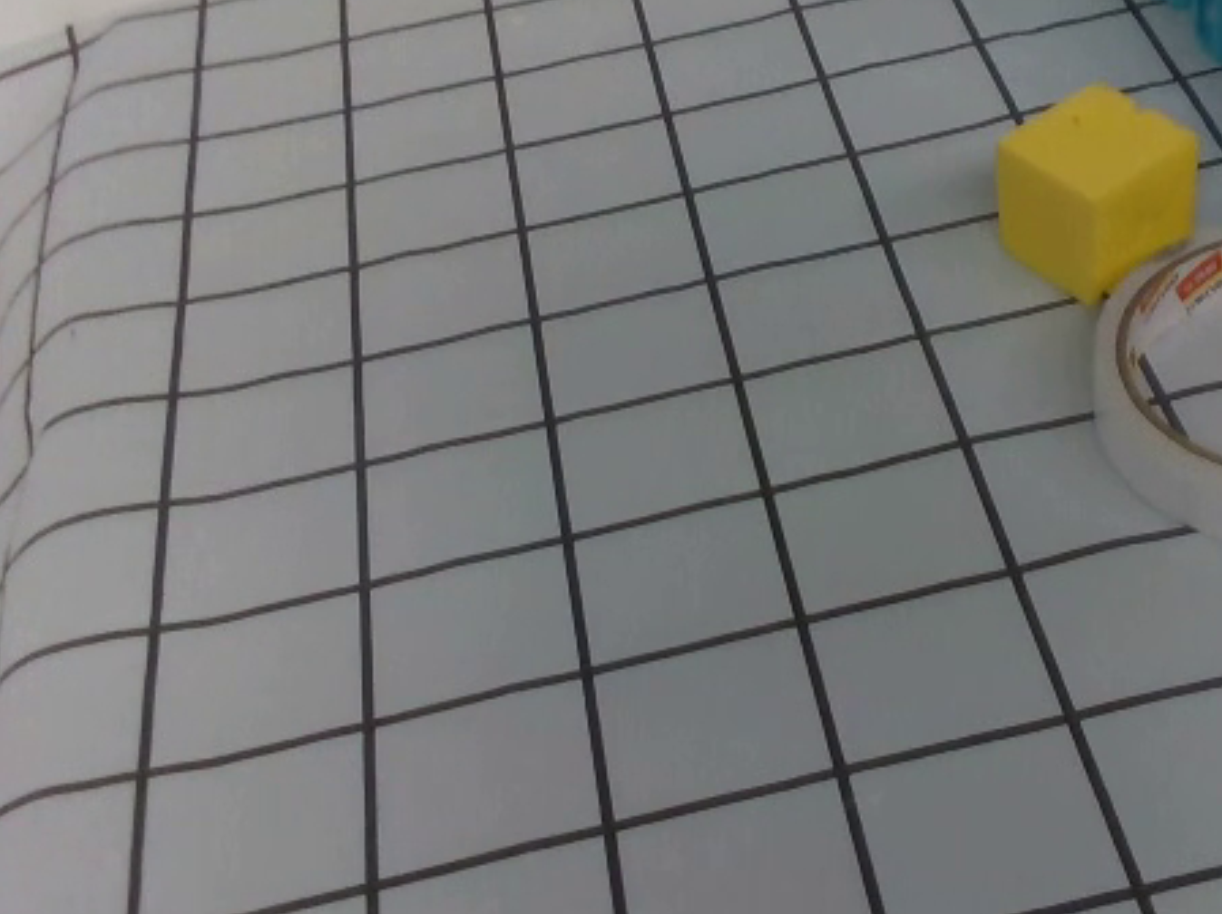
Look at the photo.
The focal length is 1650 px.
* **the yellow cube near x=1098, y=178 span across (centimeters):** 5.6
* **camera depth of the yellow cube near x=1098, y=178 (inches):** 16.4
